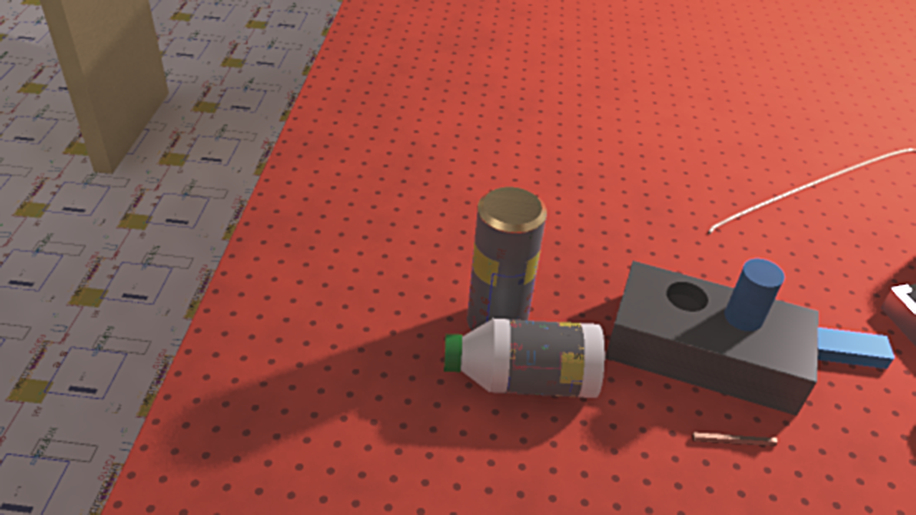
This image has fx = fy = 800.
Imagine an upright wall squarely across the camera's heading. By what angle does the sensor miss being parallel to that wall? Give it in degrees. 43
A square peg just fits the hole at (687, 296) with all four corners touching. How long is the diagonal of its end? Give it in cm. 3.5
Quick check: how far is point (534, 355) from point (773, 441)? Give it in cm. 19.8
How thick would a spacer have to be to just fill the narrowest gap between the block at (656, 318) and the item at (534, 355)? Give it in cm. 1.5
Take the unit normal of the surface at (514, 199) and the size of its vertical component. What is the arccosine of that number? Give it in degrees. 0
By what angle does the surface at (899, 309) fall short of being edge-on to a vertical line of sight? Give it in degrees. 1
